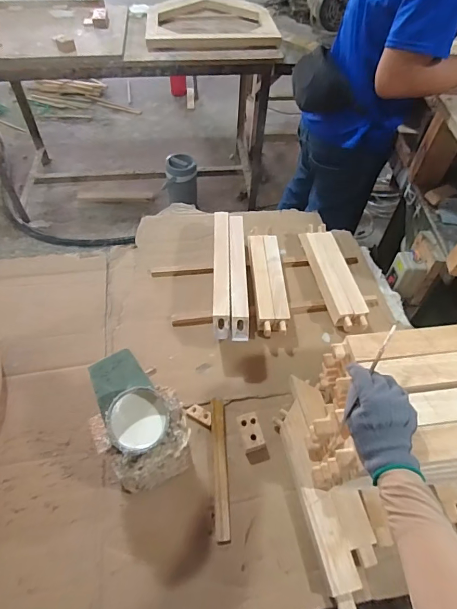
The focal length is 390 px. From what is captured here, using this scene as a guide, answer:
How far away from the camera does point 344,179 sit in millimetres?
1136

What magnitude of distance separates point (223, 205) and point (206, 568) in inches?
71.12

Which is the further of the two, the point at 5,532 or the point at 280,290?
the point at 280,290

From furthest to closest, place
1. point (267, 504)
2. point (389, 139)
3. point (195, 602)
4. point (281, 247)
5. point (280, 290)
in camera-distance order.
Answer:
1. point (389, 139)
2. point (281, 247)
3. point (280, 290)
4. point (267, 504)
5. point (195, 602)

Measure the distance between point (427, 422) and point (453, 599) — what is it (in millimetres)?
219

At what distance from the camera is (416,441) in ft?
1.71

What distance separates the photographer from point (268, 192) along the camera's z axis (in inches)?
87.92

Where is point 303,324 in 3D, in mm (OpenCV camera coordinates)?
(159, 38, 831)

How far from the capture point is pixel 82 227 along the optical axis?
203.4 centimetres

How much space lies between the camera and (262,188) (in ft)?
7.50

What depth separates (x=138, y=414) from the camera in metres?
0.55

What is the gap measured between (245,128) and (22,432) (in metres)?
2.17

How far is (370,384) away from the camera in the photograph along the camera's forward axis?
0.49 meters

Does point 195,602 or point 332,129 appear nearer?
point 195,602

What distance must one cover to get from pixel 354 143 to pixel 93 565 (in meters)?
1.07

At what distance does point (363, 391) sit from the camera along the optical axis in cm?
48.6

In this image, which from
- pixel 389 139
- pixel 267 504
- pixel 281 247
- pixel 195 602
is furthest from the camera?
pixel 389 139

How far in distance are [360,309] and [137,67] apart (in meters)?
1.35

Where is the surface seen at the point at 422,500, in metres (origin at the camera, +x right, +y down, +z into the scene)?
(0.200, 0.201, 0.419)

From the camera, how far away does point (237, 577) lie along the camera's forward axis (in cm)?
59.2

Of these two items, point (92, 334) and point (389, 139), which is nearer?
point (92, 334)

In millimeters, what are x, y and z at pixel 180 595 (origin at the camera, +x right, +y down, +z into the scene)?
(-68, 411, 582)

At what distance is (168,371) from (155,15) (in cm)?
166.5
